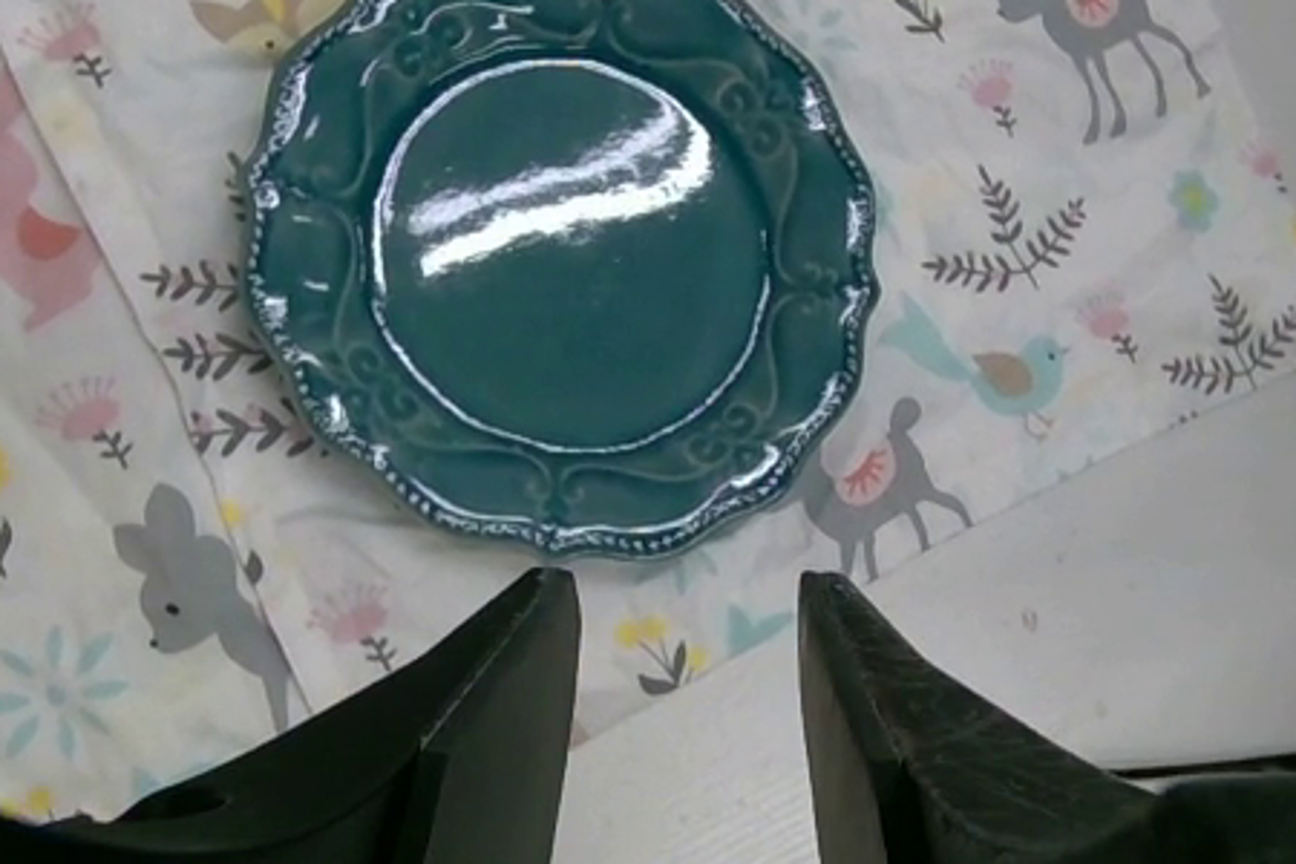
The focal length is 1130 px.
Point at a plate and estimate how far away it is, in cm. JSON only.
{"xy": [560, 280], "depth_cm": 37.1}
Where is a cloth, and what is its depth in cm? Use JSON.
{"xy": [87, 568], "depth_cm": 32.7}
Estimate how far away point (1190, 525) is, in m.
0.445
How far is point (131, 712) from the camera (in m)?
0.329
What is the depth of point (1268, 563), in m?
0.456
